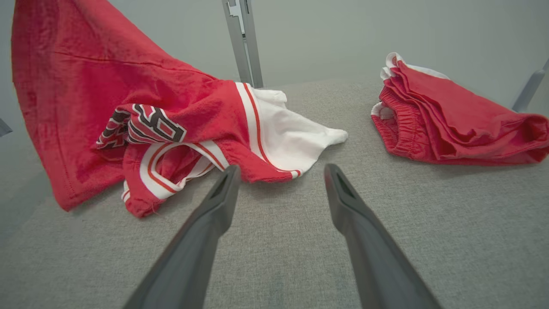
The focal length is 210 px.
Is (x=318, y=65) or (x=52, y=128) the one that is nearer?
(x=52, y=128)

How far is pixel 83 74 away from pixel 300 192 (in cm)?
25.7

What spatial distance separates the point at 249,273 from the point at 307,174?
0.361ft

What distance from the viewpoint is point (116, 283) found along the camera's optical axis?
0.559 feet

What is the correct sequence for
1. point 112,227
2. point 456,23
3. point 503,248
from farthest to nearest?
point 456,23
point 112,227
point 503,248

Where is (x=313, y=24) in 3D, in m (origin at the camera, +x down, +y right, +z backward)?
(-0.388, 0.119, -0.626)

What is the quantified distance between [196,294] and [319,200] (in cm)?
16.0

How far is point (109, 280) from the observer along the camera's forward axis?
17.3 cm

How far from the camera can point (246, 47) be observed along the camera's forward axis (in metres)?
0.663

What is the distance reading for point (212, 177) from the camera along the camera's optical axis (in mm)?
238

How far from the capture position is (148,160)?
21.6 centimetres

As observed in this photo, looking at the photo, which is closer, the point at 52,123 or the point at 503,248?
the point at 503,248

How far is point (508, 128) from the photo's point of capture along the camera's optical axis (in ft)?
0.634

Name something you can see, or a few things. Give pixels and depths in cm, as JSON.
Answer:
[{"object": "garment", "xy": [128, 107], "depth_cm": 18.8}]

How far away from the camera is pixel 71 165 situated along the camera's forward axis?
0.219m

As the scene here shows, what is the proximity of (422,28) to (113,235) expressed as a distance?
88.2 centimetres

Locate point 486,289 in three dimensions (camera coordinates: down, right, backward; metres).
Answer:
(0.096, 0.152, -0.140)

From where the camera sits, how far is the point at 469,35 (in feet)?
2.088
